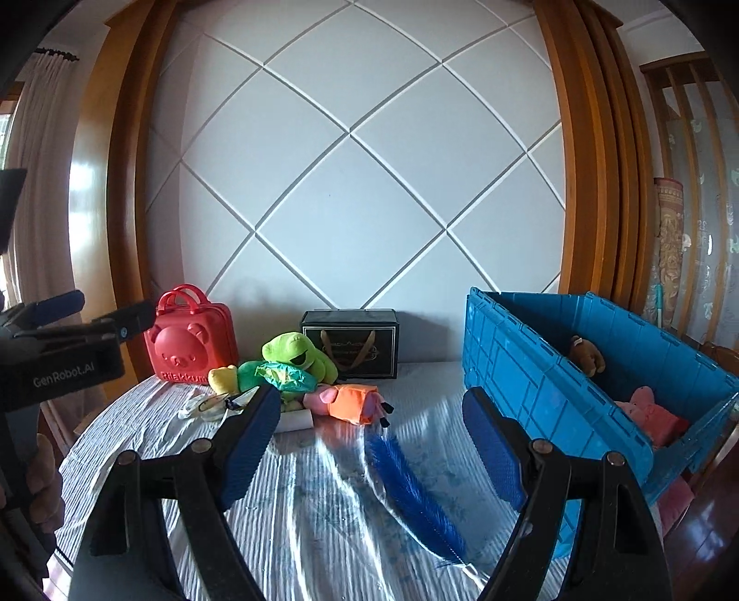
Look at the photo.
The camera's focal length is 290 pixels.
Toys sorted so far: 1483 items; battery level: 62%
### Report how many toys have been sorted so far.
1483 items

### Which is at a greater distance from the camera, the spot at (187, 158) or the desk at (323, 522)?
The spot at (187, 158).

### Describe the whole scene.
A table with a shiny, wrinkled silver cover stands in front of a white wall with a diamond pattern, framed by wooden columns. A red bear-faced case, a black box, a pile of colourful soft toys and a long blue feathery item sit on it, with a blue crate holding more toys on the right. Black gripper jaws with blue pads reach in from the bottom, and another gripper device is held at the left.

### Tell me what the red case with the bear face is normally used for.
It is normally used for carrying and storing small belongings.

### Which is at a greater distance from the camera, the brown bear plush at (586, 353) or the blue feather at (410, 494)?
The brown bear plush.

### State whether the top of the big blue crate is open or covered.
The top of the blue crate is open.

